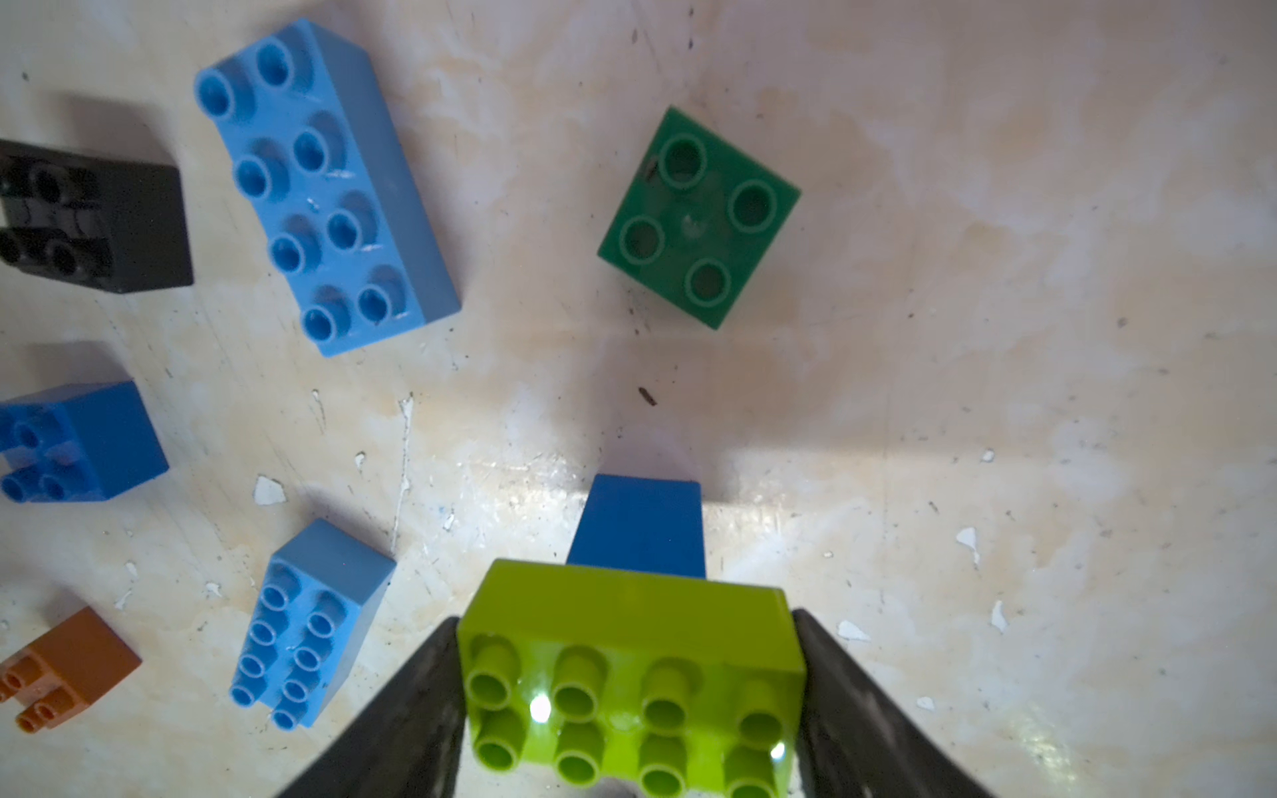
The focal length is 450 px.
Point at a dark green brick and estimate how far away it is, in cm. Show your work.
Location: (689, 247)
Opposite edges: (633, 180), (760, 259)
Apparent span = sqrt((760 - 633)^2 + (259 - 180)^2) = 150 px
Real span ≈ 3.1 cm
Distance from the camera = focal length * real span / apparent span = 450 * 3.1 / 150 = 9.3 cm
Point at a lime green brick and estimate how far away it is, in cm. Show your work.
Location: (662, 669)
Opposite edges: (462, 664), (801, 701)
Apparent span = sqrt((801 - 462)^2 + (701 - 664)^2) = 341 px
Real span ≈ 6.3 cm
Distance from the camera = focal length * real span / apparent span = 450 * 6.3 / 341 = 8.3 cm
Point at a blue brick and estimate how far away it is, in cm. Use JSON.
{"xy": [290, 98], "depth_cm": 9.8}
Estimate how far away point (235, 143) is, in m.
0.10
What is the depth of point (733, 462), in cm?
13.0
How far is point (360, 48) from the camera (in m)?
0.11
